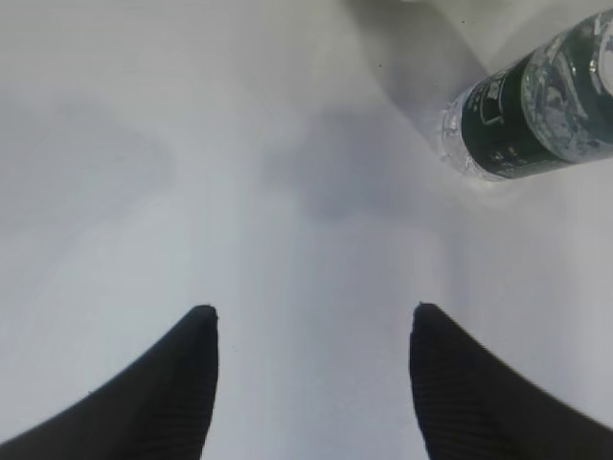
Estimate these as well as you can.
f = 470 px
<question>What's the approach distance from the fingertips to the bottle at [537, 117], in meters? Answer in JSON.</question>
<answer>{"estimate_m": 0.095}</answer>
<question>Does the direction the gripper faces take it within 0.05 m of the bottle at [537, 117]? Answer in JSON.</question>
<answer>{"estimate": false}</answer>
